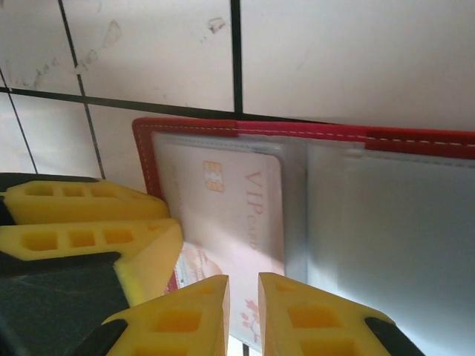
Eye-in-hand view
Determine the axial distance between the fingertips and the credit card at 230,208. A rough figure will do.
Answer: 1 in.
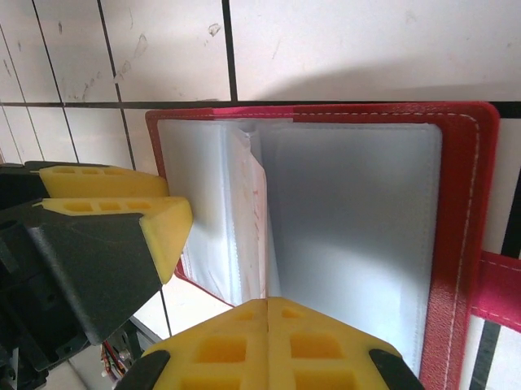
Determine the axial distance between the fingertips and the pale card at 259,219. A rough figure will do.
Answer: 2 in.
